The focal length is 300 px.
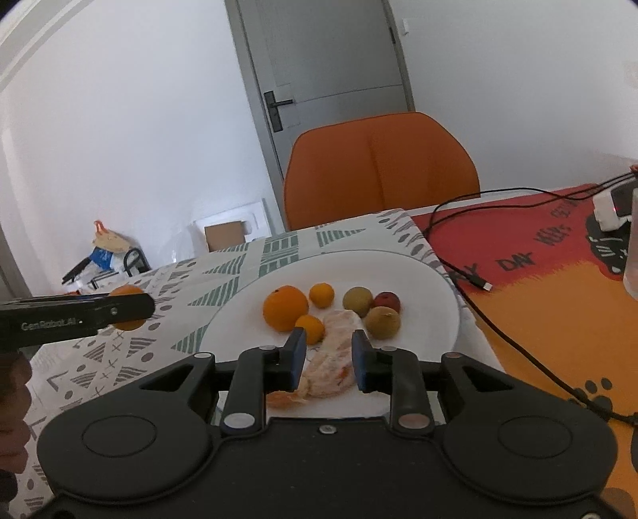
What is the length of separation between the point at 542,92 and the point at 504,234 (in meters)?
0.553

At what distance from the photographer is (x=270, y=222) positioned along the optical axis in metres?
1.715

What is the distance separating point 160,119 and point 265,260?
1568mm

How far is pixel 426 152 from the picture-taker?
682 millimetres

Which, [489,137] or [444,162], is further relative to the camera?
[489,137]

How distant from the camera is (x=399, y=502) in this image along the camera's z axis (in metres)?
0.035

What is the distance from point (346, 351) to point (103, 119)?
2.080 meters

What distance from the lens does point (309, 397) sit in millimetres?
190

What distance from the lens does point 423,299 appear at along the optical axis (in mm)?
232

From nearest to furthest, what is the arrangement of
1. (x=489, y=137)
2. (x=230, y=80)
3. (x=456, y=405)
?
(x=456, y=405)
(x=489, y=137)
(x=230, y=80)

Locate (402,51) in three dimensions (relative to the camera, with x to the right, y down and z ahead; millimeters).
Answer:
(412, -1172, 1306)

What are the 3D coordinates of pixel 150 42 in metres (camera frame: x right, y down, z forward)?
(-1.056, -1.318, 1.162)

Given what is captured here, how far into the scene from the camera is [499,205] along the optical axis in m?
0.432

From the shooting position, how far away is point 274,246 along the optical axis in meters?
0.461

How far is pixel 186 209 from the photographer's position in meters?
1.656

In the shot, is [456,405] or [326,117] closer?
[456,405]

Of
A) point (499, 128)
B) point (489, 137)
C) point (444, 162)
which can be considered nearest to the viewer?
point (444, 162)

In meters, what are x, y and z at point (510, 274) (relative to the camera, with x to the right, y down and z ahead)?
(0.194, 0.012, 0.274)

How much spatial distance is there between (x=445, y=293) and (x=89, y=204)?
2.249 meters

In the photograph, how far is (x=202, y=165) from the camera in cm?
155.2

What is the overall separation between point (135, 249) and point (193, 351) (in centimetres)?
179.3

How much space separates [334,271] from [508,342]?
17.8 centimetres

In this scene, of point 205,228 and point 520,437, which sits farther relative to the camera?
point 205,228
